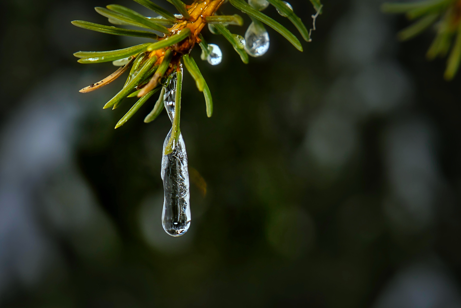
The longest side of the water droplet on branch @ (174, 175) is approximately 3 cm.
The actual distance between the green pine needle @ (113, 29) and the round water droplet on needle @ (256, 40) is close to 2 cm.
